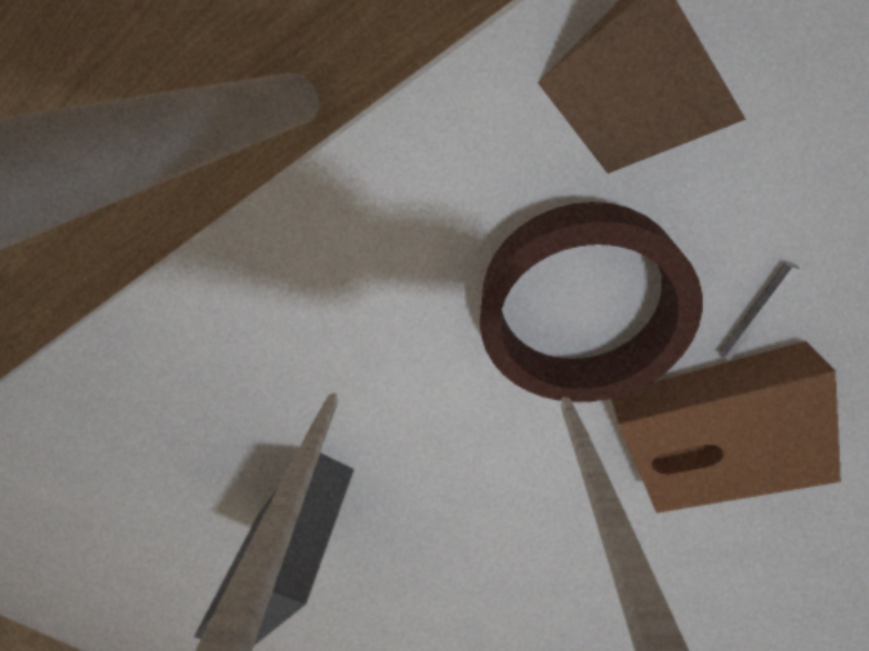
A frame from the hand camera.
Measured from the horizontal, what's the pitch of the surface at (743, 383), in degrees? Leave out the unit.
89
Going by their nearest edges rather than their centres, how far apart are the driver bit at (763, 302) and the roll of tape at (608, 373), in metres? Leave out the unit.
0.03
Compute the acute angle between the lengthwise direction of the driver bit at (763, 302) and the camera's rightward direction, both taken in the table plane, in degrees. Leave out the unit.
80
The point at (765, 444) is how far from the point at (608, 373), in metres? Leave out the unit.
0.09
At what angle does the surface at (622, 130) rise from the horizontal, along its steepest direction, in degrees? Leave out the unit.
47
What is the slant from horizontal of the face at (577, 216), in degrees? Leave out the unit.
89
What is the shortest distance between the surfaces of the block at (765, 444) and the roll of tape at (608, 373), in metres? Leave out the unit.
0.02
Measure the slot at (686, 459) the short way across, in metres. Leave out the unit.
0.02
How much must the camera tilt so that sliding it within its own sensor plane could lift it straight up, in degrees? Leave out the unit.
55
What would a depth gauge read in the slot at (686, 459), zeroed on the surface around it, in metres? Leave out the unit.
0.01
